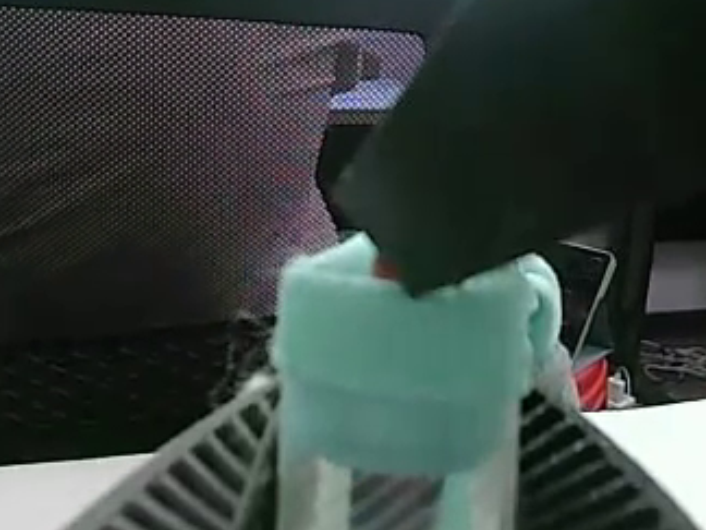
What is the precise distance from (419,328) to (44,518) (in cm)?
38.7

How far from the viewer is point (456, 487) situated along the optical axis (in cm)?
10.1

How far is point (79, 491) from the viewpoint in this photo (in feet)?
1.527

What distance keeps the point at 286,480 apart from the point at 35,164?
0.623 metres

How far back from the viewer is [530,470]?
0.109m

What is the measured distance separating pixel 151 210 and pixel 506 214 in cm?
65.0

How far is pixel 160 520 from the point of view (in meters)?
0.101

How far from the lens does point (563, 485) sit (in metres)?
0.106

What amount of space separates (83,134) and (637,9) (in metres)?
0.648

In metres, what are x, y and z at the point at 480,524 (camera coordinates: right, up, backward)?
(0.013, -0.026, -0.103)

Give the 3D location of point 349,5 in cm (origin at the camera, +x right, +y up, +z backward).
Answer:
(-0.2, 16.9, -63.3)

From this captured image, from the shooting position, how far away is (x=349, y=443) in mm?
101

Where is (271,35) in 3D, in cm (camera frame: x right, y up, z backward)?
(-5.6, 15.5, -66.1)

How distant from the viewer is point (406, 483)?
10.0 cm

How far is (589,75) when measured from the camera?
2.91 inches

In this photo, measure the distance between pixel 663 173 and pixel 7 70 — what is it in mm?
635

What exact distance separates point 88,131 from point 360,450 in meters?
0.615

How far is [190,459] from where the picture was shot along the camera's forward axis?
11.2 cm
